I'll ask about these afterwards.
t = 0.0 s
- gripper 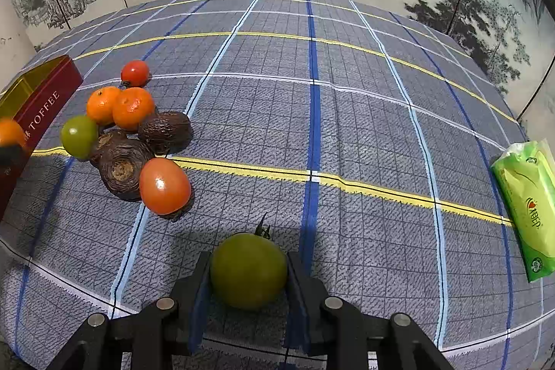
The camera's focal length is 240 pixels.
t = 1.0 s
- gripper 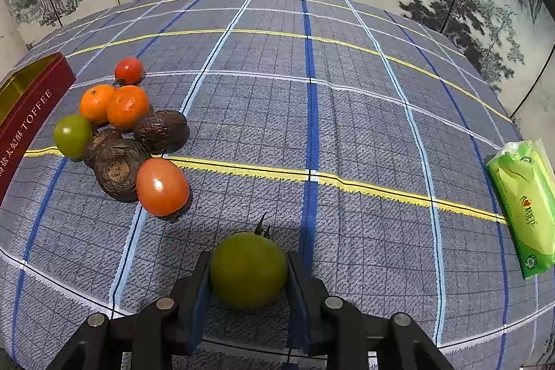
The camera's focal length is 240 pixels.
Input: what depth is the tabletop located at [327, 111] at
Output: Roughly 17.7 centimeters from the viewpoint.
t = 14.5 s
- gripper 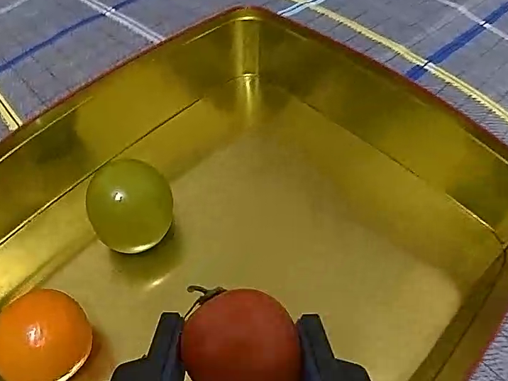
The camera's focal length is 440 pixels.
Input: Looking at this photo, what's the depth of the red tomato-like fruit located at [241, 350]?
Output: Looks like 10.1 centimeters.
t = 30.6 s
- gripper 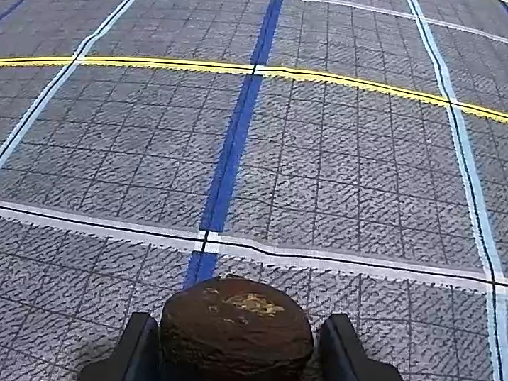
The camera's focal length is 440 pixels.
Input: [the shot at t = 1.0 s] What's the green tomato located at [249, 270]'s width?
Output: It measures about 3.7 centimeters.
